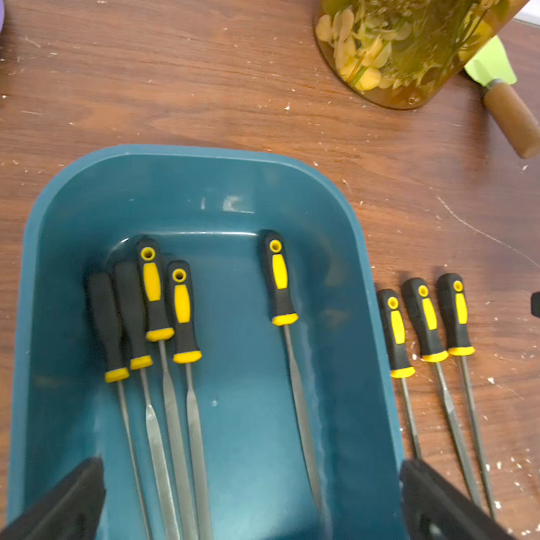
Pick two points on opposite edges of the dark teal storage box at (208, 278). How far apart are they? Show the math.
Real size ≈ 17.2 cm
Endpoints: (207, 469), (210, 149)
Size in the image = √((210 - 207)² + (469 - 149)²) = 320 px
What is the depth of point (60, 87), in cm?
22.1
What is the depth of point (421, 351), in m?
0.239
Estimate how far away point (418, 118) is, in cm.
30.3
